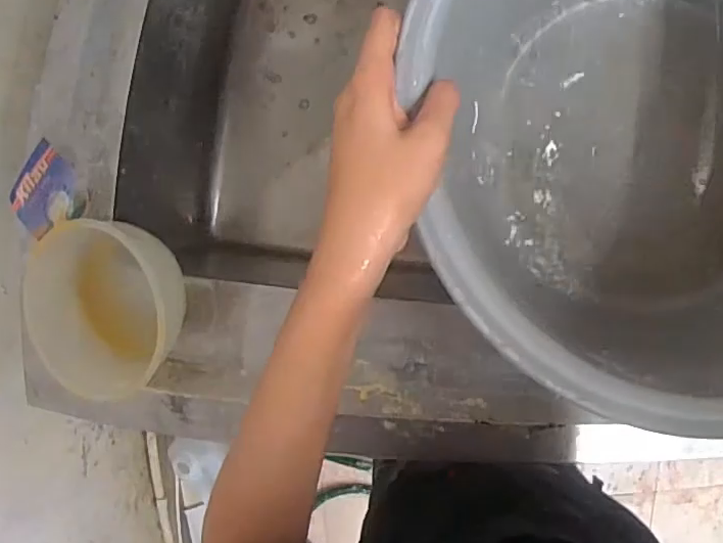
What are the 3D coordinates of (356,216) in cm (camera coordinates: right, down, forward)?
(-0.2, -2.4, 27.6)

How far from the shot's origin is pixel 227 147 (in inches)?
29.99

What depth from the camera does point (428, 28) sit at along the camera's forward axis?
298 mm

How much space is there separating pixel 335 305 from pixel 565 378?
114 mm

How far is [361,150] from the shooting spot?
0.28 meters

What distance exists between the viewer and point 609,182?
48.7 centimetres

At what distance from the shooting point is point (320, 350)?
290 millimetres

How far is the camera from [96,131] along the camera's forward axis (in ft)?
1.58

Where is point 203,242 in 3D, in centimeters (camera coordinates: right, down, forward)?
(-20.6, -3.3, 78.7)

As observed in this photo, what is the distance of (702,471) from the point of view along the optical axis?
52.90 inches

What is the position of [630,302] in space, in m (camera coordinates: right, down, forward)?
(0.209, 0.025, 0.460)

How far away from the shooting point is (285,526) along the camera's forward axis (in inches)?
13.17

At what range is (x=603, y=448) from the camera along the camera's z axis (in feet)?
4.61
